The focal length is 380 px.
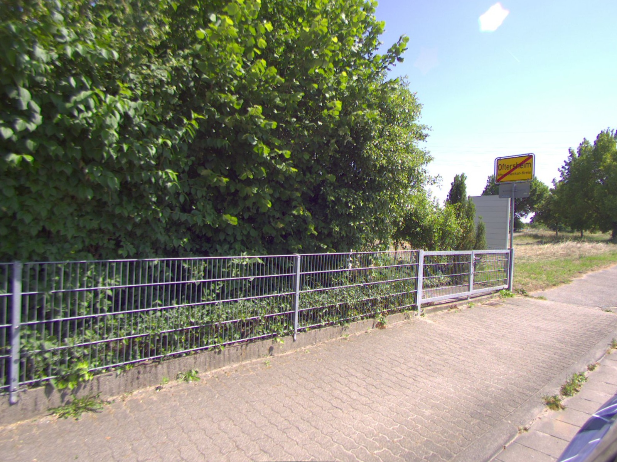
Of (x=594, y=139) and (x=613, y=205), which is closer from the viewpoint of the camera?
(x=613, y=205)

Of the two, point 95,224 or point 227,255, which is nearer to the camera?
point 95,224

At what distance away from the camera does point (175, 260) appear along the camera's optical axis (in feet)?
13.0

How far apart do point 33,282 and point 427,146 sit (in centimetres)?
521

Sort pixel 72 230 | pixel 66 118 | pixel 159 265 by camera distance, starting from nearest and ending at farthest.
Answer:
pixel 66 118 → pixel 72 230 → pixel 159 265

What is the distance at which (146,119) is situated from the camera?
2.86 metres

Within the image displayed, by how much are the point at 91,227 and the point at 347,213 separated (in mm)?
3073

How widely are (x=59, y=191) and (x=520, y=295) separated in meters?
8.42

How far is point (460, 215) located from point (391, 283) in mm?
3597

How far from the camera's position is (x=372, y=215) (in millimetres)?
5236

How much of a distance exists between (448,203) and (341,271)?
464 cm

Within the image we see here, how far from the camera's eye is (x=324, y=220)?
5.24 metres

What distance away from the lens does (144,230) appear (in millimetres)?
3322

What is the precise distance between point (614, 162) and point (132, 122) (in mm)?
54703

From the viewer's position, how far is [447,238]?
335 inches

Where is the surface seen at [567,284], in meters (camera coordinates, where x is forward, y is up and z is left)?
(9.59, -1.27, -6.34)

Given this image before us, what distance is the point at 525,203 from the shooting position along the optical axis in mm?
76713

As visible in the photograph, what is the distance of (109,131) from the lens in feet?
8.23

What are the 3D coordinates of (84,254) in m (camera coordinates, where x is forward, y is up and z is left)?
(2.97, -0.18, 1.77)

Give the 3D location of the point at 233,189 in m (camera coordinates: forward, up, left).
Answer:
(3.93, 0.42, 0.77)

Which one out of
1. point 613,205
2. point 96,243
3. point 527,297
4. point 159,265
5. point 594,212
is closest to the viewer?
point 96,243

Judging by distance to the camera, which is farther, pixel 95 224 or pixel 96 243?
pixel 96 243

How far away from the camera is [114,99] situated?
227cm
